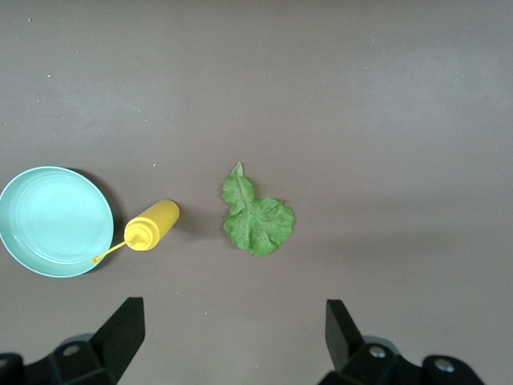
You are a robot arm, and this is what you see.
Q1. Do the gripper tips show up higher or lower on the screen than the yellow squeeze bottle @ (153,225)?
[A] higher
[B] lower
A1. [B] lower

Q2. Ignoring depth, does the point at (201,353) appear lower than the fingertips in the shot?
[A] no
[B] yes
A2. [B] yes

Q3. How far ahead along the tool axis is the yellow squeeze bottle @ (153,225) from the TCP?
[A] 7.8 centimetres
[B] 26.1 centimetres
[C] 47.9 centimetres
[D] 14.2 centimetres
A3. [B] 26.1 centimetres

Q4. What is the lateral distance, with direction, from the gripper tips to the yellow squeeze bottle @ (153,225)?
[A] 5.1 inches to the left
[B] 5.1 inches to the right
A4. [A] 5.1 inches to the left

